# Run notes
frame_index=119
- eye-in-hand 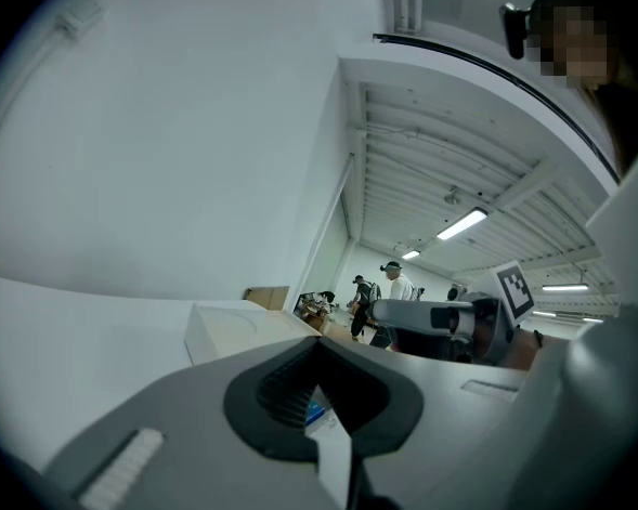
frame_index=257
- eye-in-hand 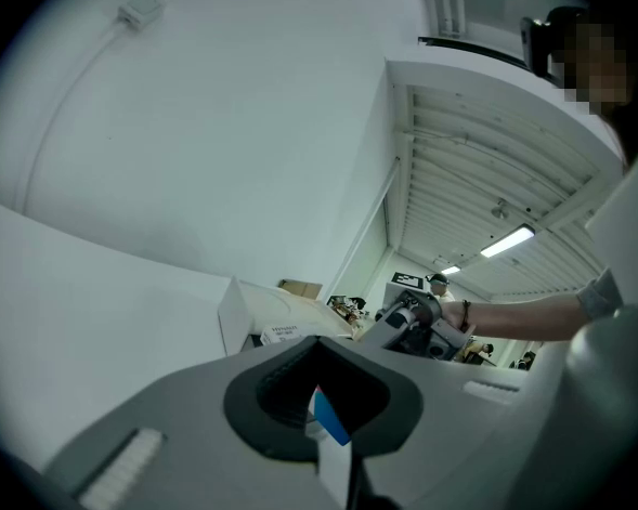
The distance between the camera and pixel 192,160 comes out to 1 foot.
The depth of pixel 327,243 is 4 feet.
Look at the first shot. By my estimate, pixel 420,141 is 5 feet from the camera.
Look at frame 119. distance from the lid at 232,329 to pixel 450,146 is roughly 7 feet
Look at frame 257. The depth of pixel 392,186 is 8 feet.
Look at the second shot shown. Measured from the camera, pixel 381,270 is 16 feet away.
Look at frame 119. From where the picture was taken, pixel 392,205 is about 10 feet away.
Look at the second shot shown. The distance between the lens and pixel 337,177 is 3 feet.
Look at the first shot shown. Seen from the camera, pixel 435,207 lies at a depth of 8 feet.
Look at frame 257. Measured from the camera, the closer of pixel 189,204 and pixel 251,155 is pixel 189,204.
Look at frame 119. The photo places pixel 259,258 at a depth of 3 feet.
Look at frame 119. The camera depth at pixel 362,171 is 7 feet.
